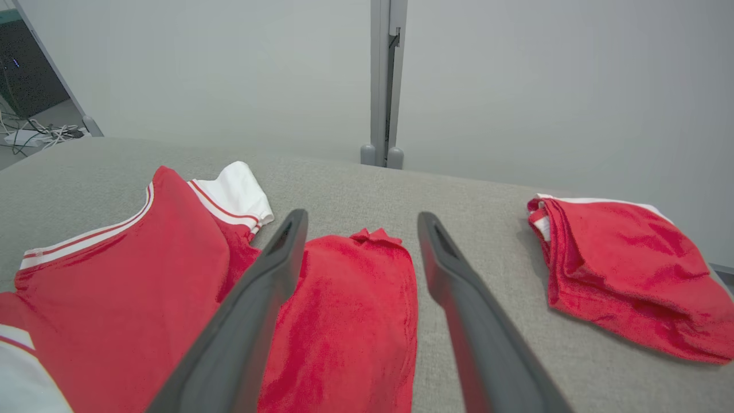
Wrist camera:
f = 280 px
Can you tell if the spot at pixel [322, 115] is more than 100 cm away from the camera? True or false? false
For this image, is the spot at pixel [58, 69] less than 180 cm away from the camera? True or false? true
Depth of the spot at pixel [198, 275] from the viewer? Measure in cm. 23.4 cm.
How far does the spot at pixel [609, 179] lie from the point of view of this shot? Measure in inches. It's 23.4 in away.
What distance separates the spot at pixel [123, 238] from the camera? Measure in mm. The depth is 291 mm.
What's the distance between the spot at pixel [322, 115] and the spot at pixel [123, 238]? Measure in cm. Approximately 48.3 cm.
